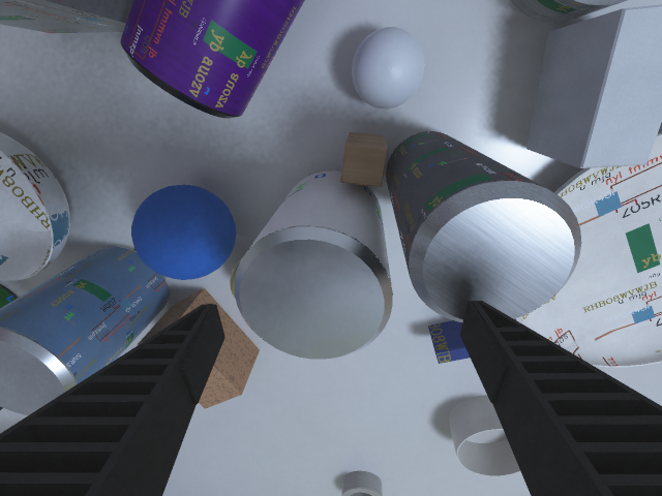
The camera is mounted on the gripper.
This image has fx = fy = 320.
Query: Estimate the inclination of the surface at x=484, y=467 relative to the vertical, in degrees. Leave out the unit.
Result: 1
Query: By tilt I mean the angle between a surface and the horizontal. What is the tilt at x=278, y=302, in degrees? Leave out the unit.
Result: 0
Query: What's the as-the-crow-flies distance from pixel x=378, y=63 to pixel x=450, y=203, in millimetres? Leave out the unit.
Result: 104
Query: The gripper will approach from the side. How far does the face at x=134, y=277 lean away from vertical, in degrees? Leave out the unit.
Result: 0
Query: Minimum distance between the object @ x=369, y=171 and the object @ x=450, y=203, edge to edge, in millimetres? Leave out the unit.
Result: 5
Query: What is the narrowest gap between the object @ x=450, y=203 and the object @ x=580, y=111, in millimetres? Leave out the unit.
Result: 38
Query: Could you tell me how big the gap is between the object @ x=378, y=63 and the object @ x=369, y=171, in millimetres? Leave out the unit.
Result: 17
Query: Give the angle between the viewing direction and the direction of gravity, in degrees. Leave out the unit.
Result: 27
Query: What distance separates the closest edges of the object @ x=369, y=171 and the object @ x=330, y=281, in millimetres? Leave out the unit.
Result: 5
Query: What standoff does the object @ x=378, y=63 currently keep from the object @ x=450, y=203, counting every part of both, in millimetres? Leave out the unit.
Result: 22
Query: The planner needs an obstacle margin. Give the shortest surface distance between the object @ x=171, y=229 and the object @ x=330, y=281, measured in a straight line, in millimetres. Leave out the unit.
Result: 29
